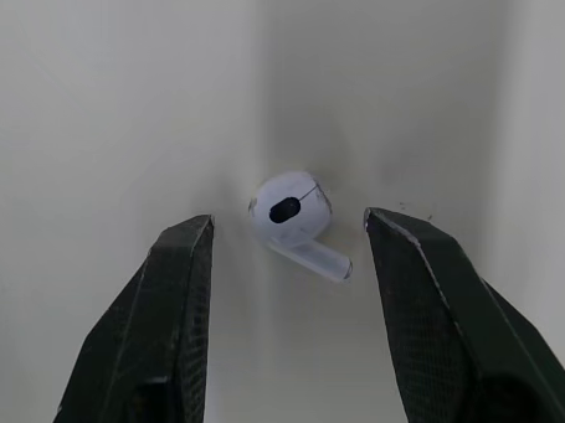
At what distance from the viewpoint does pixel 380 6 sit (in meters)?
0.089

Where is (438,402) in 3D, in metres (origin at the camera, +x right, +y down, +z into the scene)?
(0.021, 0.026, 0.070)

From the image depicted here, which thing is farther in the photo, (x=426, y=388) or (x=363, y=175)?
(x=363, y=175)

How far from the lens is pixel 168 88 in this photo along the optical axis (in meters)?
0.094

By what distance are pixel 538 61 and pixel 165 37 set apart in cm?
7.2

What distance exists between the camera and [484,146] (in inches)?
3.96

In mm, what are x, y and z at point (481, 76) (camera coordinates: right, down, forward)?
(39, -26, 95)

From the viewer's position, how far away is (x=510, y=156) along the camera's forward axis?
0.102 meters

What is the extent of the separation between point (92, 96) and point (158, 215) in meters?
0.028

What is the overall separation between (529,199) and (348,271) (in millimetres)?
41

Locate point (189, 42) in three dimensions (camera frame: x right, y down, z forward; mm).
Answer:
(-18, -32, 90)

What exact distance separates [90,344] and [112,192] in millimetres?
45

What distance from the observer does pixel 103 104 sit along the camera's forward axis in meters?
0.094

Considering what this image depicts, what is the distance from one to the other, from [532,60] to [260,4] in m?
0.053

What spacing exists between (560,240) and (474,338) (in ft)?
0.195

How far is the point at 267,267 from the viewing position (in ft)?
0.354

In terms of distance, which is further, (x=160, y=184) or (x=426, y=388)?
(x=160, y=184)

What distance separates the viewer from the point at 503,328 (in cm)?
6.5

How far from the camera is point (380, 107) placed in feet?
0.317

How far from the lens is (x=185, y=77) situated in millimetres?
93
